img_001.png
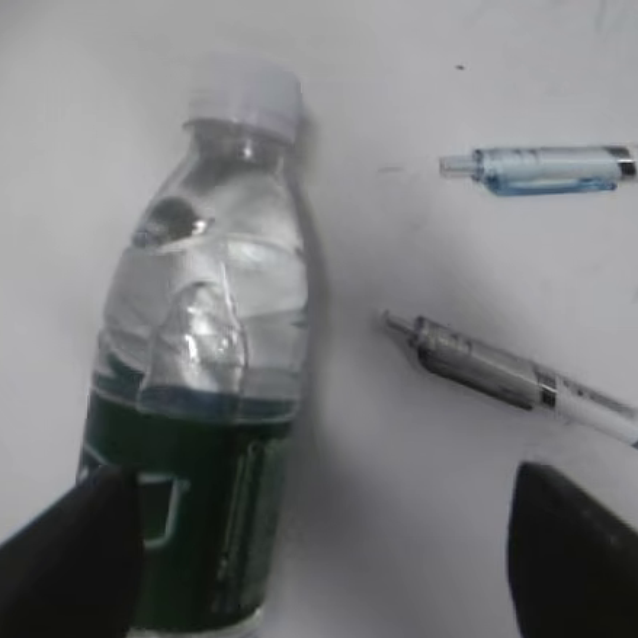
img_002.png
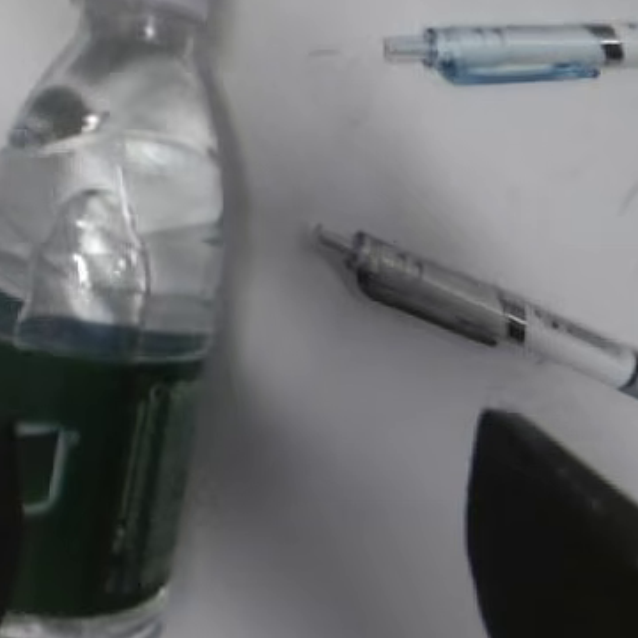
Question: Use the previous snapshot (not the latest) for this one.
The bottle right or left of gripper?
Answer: Left

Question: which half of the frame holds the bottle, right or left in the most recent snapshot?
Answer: Left

